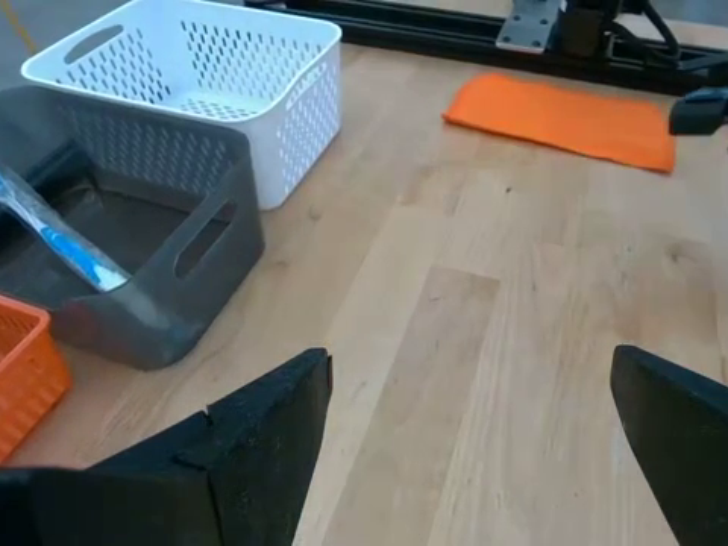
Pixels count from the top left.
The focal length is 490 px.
Q: Moving the orange slotted plastic bin @ (2, 379) which way, left or right, would make it more off-centre in the picture?
A: Left.
Q: Which half of the photo should I crop off to keep the light-blue toothbrush @ (2, 187), left or right?
A: Right.
